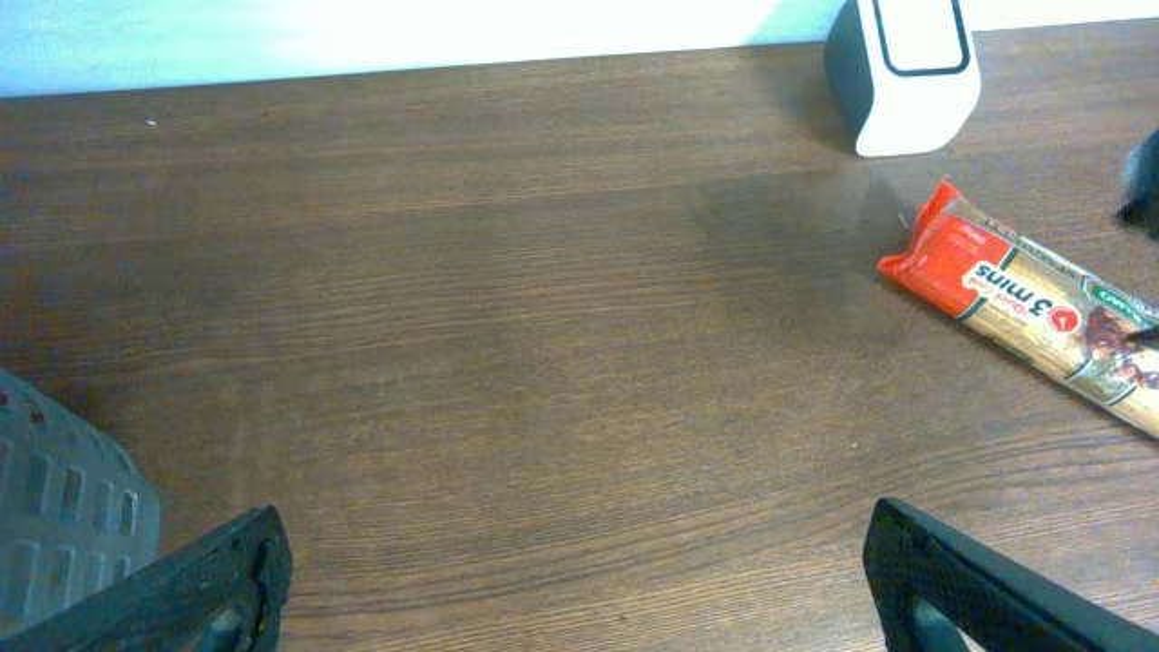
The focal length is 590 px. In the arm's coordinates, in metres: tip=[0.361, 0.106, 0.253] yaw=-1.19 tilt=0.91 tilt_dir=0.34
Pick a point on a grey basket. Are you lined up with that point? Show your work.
Grey basket: at (78, 498)
Where the gripper would land, going straight down: (556, 593)
Error right in the picture ≈ -0.214 m
Error up in the picture ≈ 0.032 m
Picture right, in the arm's axes = (cos(yaw), sin(yaw)) = (cos(-1.19), sin(-1.19)) = (0.372, -0.928)
Picture up, in the arm's axes = (-sin(yaw), cos(yaw)) = (0.928, 0.372)
Move = error right · picture right + error up · picture up = -0.214 · (0.372, -0.928) + 0.032 · (0.928, 0.372) = (-0.050, 0.210) m
Goal = tip + move = (0.361, 0.106) + (-0.050, 0.210) = (0.311, 0.316) m
Distance to move = √((-0.050)² + 0.210²) = 0.216 m
Lined up (within 0.02 m)? 0.216 ≥ 0.02, so no
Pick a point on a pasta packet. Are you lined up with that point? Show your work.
Pasta packet: at (975, 268)
Where the gripper would land, going straight down: (556, 593)
Error right in the picture ≈ 0.288 m
Error up in the picture ≈ 0.208 m
Picture right, in the arm's axes = (cos(yaw), sin(yaw)) = (cos(-1.19), sin(-1.19)) = (0.372, -0.928)
Picture up, in the arm's axes = (-sin(yaw), cos(yaw)) = (0.928, 0.372)
Move = error right · picture right + error up · picture up = 0.288 · (0.372, -0.928) + 0.208 · (0.928, 0.372) = (0.300, -0.190) m
Goal = tip + move = (0.361, 0.106) + (0.300, -0.190) = (0.661, -0.084) m
Distance to move = √(0.300² + (-0.190)²) = 0.355 m
Lined up (within 0.02 m)? 0.355 ≥ 0.02, so no
